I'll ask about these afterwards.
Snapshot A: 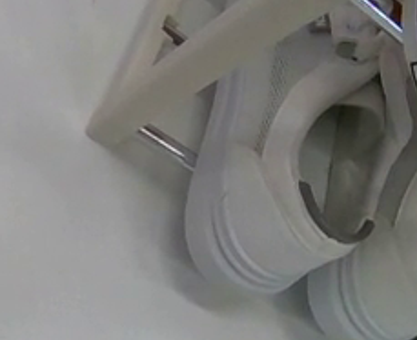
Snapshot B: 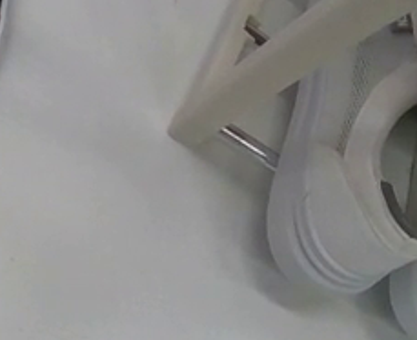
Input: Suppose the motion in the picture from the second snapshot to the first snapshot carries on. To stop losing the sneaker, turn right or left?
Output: left
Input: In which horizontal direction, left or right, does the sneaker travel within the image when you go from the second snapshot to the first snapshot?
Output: left
